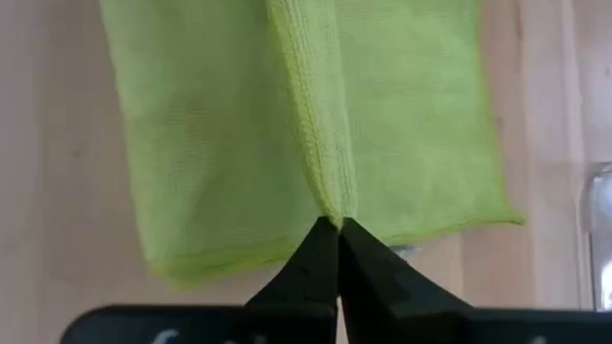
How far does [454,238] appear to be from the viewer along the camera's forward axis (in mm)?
177

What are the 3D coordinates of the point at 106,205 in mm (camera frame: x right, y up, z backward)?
(-78, -13, -133)

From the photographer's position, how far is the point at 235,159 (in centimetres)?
14.6

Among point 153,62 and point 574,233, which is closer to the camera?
point 153,62

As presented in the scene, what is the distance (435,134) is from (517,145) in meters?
0.059

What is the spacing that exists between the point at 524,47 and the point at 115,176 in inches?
8.94

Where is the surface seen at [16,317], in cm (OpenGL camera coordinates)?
(-10.4, -5.3, -12.2)

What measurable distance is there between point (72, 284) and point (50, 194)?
1.36 inches

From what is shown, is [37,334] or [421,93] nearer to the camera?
[37,334]

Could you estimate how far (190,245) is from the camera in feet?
0.453

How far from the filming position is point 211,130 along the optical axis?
144 mm

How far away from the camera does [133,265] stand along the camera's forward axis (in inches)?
5.25

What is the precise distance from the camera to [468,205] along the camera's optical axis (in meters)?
0.178

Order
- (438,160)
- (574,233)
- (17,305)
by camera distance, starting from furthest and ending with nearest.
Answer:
(574,233) > (438,160) > (17,305)

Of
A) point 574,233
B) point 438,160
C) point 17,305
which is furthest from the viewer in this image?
point 574,233

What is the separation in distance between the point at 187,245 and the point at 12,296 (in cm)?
6.2

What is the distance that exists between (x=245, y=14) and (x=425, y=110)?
0.097 m

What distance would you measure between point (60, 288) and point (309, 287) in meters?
0.113

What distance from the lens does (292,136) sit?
0.491 feet

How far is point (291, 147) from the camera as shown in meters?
0.152

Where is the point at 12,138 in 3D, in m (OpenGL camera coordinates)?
(-0.108, 0.012, -0.126)

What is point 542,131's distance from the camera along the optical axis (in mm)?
201

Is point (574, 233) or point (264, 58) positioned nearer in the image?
point (264, 58)
